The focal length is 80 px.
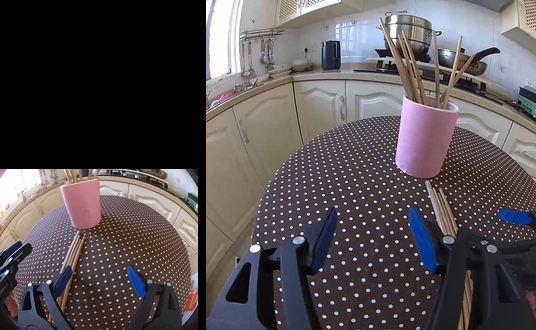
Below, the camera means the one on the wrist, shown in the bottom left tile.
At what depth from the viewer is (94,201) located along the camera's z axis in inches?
5.27

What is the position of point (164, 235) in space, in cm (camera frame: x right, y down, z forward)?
(18.6, -2.6, 15.7)

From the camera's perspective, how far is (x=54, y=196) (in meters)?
0.692

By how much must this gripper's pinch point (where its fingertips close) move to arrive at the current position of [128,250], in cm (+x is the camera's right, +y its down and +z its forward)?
(5.6, -2.6, 1.1)

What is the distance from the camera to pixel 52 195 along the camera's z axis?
0.647 metres

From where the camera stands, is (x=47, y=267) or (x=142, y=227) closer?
(x=47, y=267)

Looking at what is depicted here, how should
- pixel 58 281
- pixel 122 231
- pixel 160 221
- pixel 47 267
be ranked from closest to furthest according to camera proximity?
pixel 58 281, pixel 47 267, pixel 122 231, pixel 160 221

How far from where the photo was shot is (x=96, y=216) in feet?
0.546

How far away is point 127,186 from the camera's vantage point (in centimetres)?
40.5

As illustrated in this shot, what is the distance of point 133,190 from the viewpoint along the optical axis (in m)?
0.402

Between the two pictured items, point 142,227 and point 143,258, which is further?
point 142,227

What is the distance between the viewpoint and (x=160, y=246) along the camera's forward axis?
0.459ft

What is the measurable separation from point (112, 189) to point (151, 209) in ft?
1.325

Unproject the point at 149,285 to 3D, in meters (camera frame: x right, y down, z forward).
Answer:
(0.054, 0.043, 0.061)

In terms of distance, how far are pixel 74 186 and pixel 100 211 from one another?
3.43 inches

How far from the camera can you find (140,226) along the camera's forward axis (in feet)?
0.585

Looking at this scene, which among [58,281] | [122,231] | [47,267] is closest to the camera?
[58,281]

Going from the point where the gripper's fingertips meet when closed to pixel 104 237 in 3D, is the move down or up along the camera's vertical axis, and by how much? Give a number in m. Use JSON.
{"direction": "up", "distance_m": 0.052}

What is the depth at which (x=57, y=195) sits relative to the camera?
709mm

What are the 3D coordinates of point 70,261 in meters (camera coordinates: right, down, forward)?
(-0.051, 0.029, 0.129)

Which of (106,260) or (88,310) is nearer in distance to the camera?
(88,310)

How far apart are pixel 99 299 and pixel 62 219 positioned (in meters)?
0.235

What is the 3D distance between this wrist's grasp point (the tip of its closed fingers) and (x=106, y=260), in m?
0.016

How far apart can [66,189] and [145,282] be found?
0.187 m

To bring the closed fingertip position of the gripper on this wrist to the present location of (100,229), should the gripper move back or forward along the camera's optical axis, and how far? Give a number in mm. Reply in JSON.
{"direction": "forward", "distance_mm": 47}

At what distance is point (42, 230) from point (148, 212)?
0.376 m

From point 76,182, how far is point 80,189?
0.213ft
